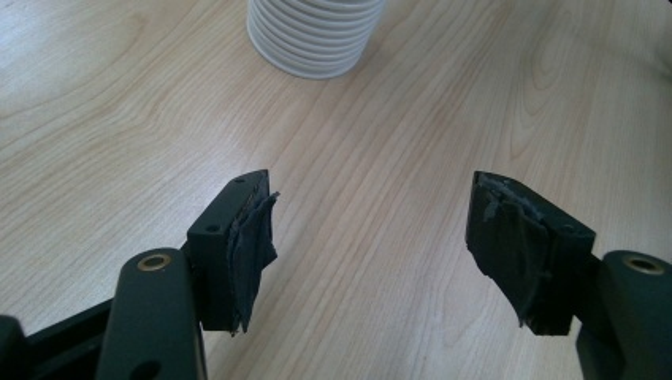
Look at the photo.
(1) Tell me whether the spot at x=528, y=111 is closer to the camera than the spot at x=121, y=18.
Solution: no
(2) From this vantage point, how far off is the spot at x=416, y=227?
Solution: about 18.0 centimetres
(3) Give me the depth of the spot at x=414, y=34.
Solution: about 24.1 centimetres
